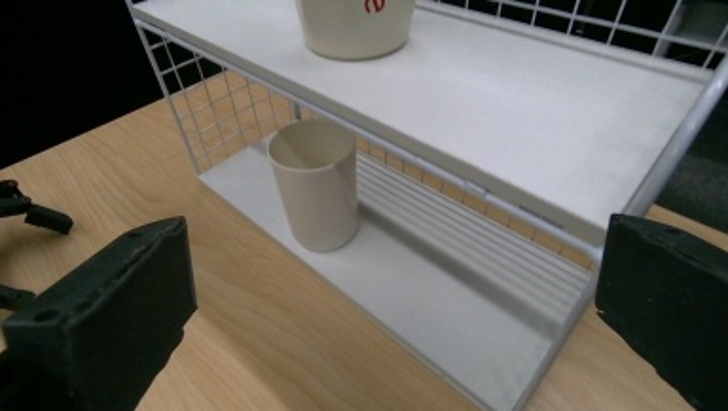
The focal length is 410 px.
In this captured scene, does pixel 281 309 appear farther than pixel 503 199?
Yes

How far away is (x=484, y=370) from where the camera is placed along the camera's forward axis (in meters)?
0.299

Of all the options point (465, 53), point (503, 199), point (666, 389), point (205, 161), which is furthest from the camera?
point (205, 161)

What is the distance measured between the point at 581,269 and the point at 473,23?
0.737 feet

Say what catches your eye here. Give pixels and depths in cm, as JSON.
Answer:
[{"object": "cup", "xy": [313, 186], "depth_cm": 32.0}]

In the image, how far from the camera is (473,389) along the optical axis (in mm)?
291

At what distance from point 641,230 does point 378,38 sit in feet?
0.654

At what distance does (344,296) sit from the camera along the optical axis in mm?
362

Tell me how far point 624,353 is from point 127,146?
581mm

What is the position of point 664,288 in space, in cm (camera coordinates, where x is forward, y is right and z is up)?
(7.3, 5.3, -1.5)

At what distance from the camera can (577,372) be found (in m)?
0.311

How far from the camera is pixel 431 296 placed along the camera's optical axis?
13.54 inches

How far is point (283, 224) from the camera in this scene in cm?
41.2

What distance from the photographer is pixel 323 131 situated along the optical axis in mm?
359

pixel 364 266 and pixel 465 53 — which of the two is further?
pixel 364 266

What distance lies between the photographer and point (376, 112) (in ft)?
0.696

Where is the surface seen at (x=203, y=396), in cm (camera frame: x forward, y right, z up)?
(30.7, -11.9, -14.3)

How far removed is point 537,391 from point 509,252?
0.116m
